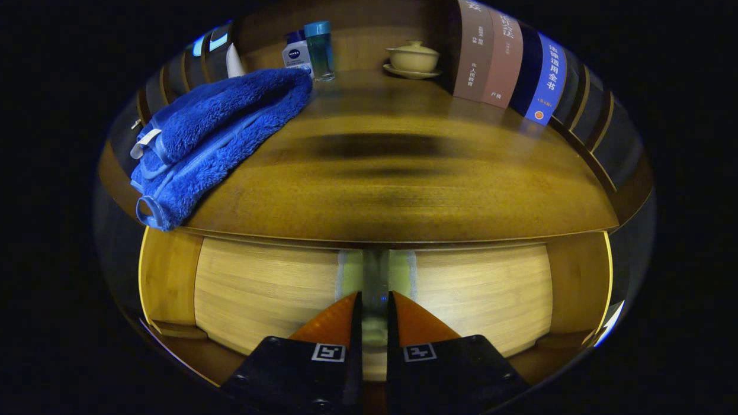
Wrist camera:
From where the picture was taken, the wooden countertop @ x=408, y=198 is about 3.5 inches away.
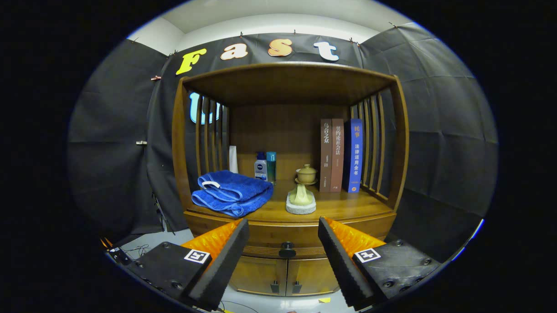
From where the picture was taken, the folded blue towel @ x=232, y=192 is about 13.5 inches away.
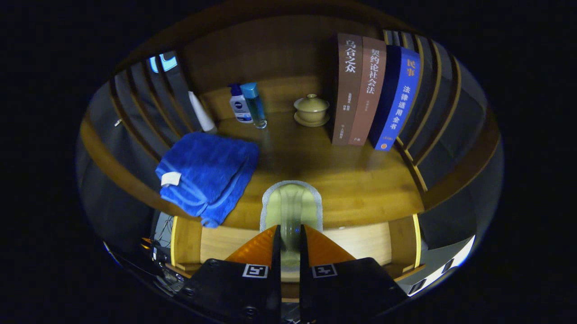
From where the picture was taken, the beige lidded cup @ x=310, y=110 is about 11.9 inches away.
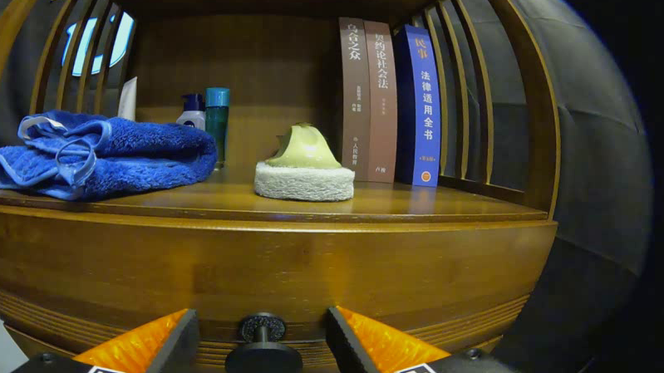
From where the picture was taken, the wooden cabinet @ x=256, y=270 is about 4.8 inches away.
